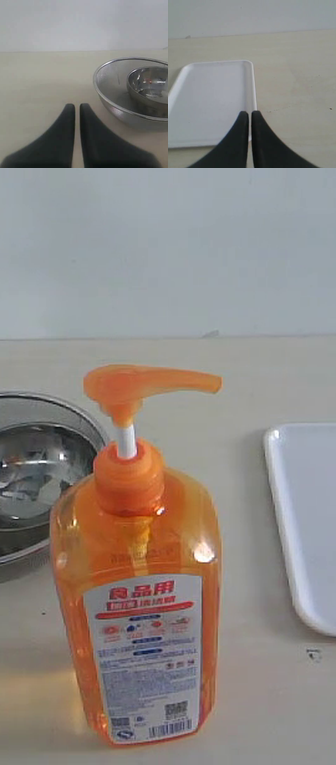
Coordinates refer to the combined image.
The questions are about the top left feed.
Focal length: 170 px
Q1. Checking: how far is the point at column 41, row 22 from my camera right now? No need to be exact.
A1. 0.54m

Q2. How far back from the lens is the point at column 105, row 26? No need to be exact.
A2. 0.57m

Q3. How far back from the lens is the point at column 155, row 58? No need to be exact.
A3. 0.56m

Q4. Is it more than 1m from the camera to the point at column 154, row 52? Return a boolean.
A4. false

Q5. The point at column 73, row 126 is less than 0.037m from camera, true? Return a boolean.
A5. false

